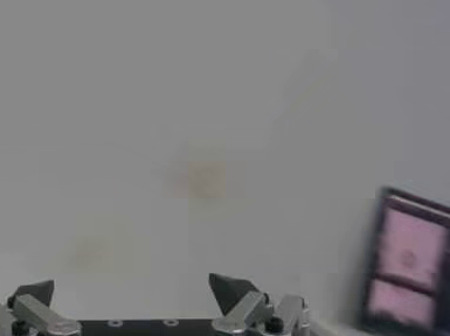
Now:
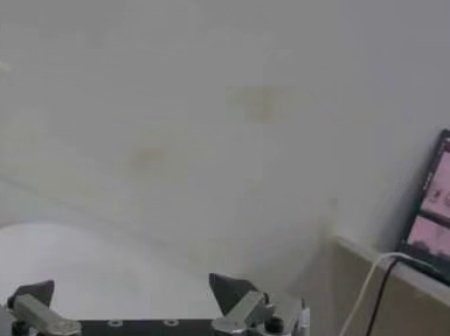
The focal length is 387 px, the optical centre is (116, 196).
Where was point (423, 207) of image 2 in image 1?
[379, 270]
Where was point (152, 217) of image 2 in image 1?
[93, 313]
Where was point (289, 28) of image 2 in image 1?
[211, 103]
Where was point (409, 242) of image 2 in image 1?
[372, 310]
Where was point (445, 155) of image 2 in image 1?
[392, 213]
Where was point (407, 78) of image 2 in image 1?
[338, 140]
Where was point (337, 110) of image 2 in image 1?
[274, 178]
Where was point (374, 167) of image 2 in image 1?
[322, 232]
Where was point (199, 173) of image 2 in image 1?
[138, 259]
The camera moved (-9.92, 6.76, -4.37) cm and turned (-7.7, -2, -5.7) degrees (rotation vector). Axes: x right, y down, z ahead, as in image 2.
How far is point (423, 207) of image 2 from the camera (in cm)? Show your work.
In image 1: (379, 270)
Lens distortion: too large to triangulate
Estimated depth ~ 72.6 cm
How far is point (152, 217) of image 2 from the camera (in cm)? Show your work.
In image 1: (93, 313)
Lens distortion: small
Corrected for the turn = (93, 313) rotated by (7.7, 2, 5.7) degrees = (98, 256)
Disparity in x = 98 - 152 = -54 px
Pixels from centre = 98 - 116 = -18 px
Depth = (focal length * move right - pixels from centre * move ahead) / disparity = (387 * (-9.92) - (-18) * (-4.37)) / (-54) = (-3839.04 - 78.66) / (-54) = -3917.7 / (-54) = 72.5 cm
